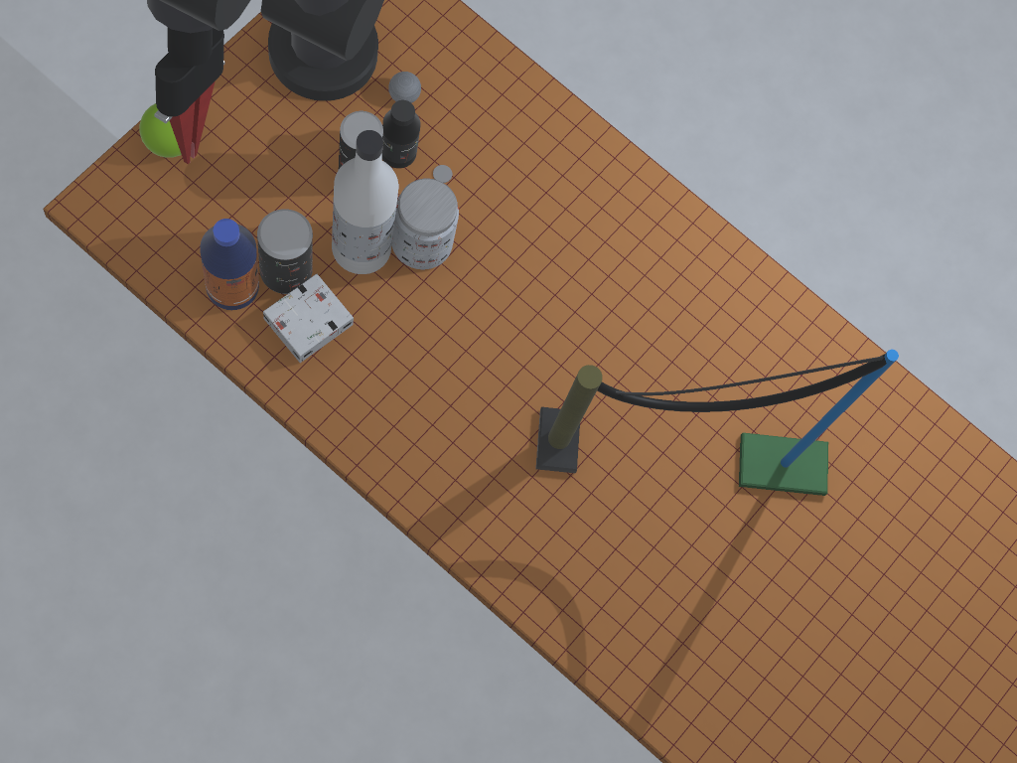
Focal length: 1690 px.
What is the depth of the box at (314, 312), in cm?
210.6
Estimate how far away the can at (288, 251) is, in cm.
200.3
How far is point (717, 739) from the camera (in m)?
2.021
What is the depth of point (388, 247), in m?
2.124
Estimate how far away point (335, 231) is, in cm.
208.2
